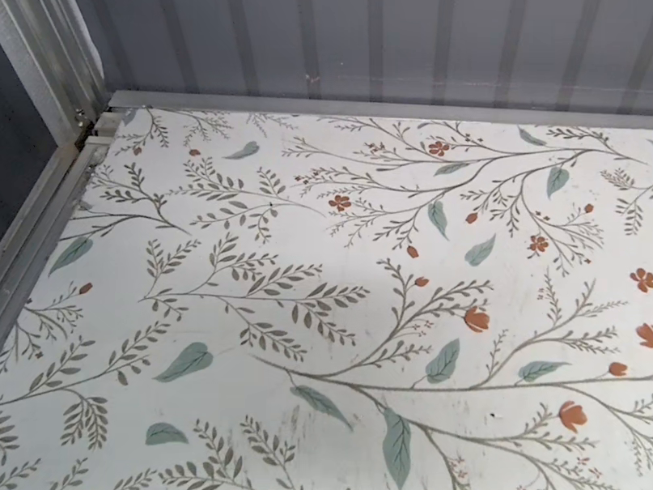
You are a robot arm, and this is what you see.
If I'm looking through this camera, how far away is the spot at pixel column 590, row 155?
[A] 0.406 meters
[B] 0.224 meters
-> [A]
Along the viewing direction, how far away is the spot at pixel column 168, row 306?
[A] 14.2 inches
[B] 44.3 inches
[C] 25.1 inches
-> [A]
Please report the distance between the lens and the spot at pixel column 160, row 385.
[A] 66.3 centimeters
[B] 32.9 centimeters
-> [B]
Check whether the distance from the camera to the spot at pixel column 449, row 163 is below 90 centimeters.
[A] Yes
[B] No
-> [A]
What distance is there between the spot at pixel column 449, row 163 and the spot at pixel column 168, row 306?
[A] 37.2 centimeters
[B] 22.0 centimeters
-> [B]
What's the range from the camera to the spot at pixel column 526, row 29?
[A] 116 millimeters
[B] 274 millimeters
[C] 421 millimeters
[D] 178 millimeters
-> [C]
